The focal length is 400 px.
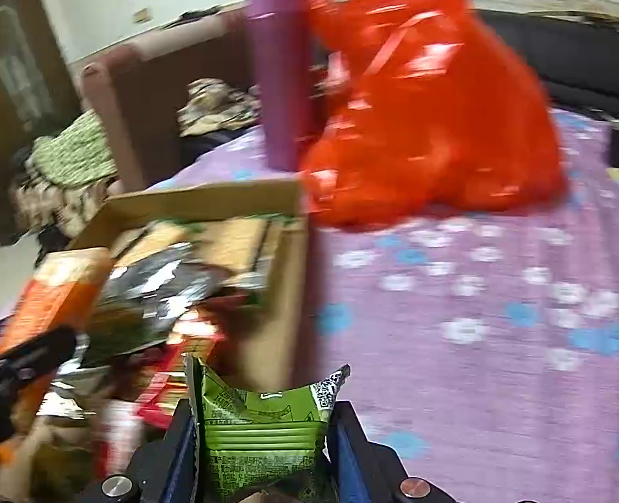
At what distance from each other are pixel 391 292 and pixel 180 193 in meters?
0.214

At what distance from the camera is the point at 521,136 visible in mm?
298

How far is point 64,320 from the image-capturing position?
0.548 ft

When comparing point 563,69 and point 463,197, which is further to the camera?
point 563,69

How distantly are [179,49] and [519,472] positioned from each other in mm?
1533

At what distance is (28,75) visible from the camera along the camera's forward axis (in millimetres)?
2354

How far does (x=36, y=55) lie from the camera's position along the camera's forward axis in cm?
236.2

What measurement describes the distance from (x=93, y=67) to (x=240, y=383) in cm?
129.7

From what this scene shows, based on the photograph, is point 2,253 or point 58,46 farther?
point 58,46

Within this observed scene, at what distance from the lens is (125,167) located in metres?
1.357

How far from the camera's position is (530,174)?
306 mm

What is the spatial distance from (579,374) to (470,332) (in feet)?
0.255

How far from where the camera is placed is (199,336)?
218mm

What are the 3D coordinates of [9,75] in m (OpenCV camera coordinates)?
(-2.206, -1.475, 2.206)

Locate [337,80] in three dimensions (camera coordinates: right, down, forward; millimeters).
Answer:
(37, -202, 440)

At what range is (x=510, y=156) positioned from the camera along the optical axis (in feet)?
0.996

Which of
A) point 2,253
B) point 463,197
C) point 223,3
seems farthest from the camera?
point 2,253

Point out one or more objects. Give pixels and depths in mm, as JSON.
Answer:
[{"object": "orange packet", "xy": [52, 300], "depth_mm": 169}, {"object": "small green snack packet", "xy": [260, 442], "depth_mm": 93}]
